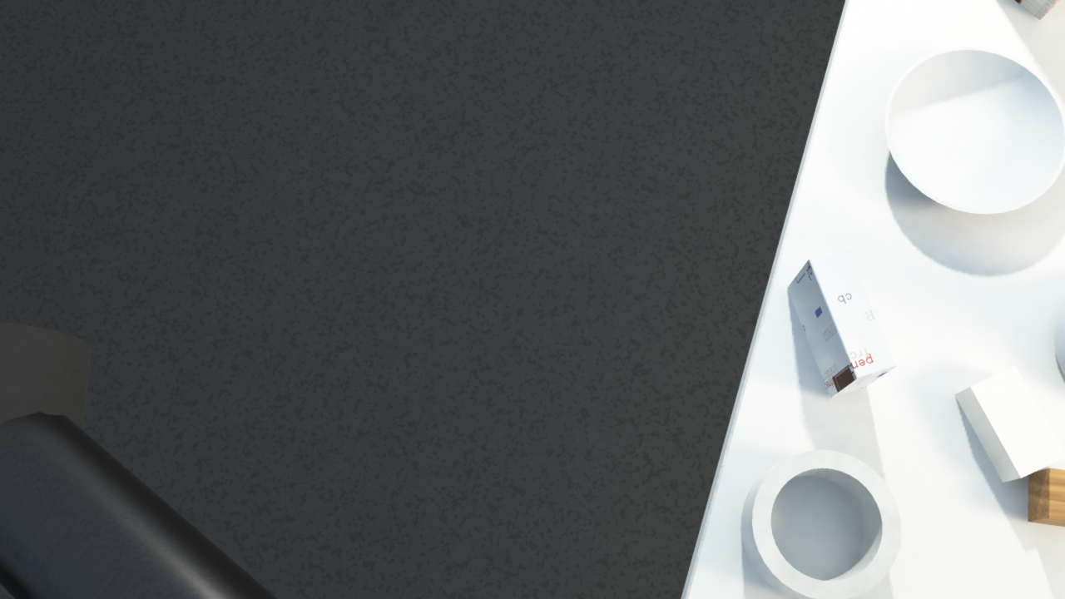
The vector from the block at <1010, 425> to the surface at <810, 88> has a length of 1.24 metres.
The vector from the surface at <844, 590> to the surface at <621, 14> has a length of 1.42 metres.
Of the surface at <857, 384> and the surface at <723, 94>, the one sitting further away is the surface at <723, 94>.
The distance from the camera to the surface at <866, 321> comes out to 0.75 metres.
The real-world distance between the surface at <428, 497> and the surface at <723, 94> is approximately 0.87 metres.
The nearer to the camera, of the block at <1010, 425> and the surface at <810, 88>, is the block at <1010, 425>.
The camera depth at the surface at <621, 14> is 1.96 metres.
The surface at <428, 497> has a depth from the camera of 1.74 metres.
